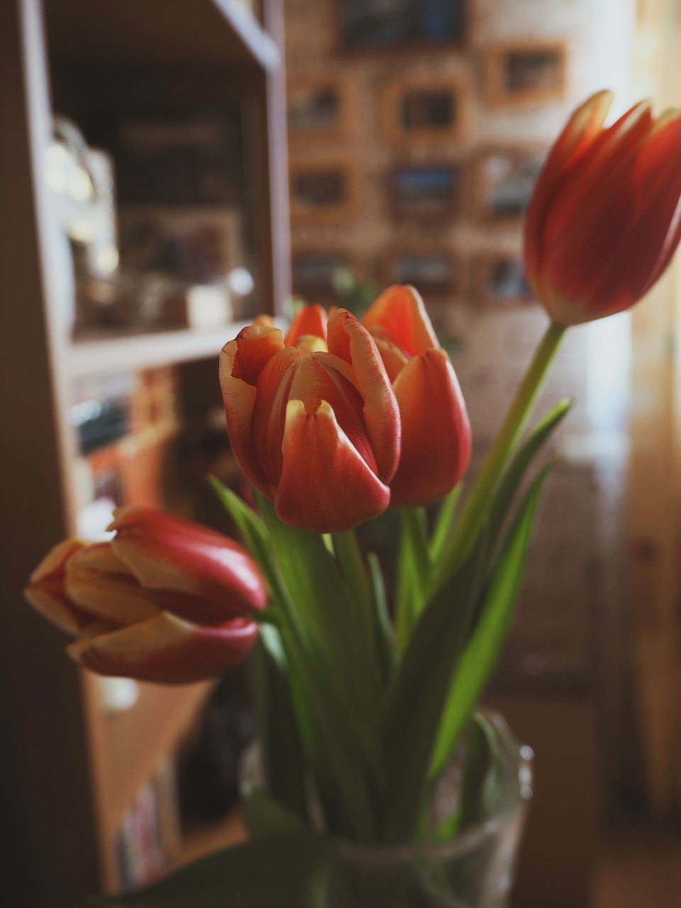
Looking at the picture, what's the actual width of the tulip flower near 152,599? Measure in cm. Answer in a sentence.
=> From the image, the width of the tulip flower near 152,599 is estimated at 4.5 cm.
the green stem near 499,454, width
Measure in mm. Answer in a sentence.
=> The true width of the green stem near 499,454 is 6 mm.
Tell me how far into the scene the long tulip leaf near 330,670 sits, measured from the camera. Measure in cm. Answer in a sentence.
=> From the lens, the long tulip leaf near 330,670 is about 34.6 cm away.
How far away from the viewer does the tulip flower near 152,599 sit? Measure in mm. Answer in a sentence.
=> From the viewpoint of this photo, the tulip flower near 152,599 is 320 mm away.
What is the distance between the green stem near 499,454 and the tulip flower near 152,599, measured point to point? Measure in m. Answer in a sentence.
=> The green stem near 499,454 and the tulip flower near 152,599 sit about 0.106 m from each other.
